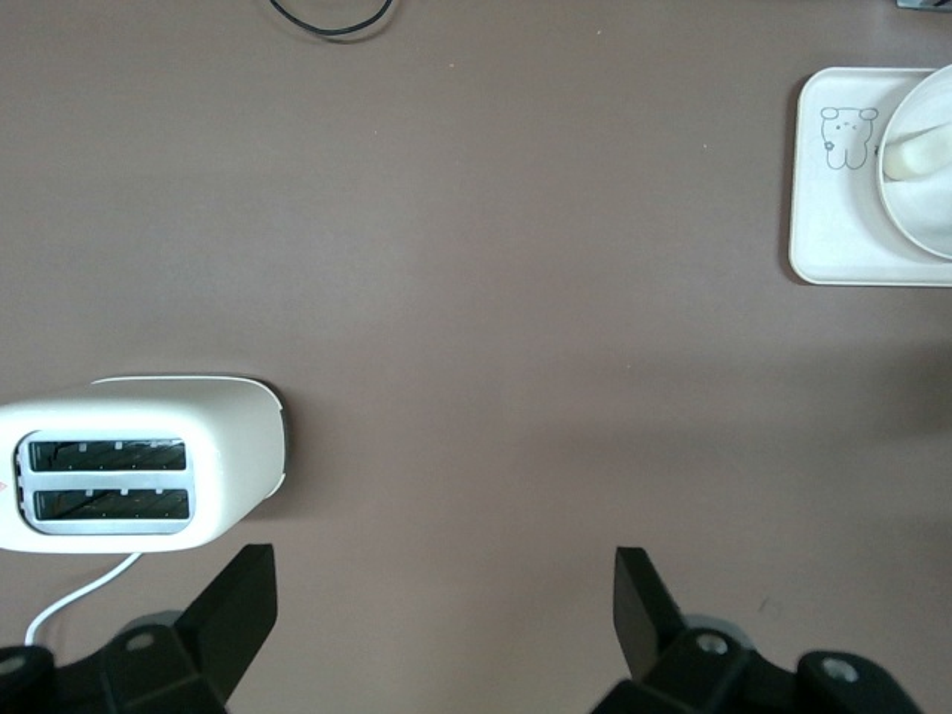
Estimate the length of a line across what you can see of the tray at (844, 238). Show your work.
Physical size ≈ 22.3 cm
Opposite edges: (870, 69), (870, 284)
Size in the image = 284 − 69 = 215 px
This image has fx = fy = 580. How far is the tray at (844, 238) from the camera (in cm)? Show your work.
Depth = focal length × physical size / size in the image = 580 × 22.3 / 215 = 60.2 cm
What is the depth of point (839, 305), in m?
0.621
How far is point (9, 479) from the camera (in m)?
0.471
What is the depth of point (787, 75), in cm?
59.8
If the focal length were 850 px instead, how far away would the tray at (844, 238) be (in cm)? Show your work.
Depth = focal length × physical size / size in the image = 850 × 22.3 / 215 = 88.2 cm
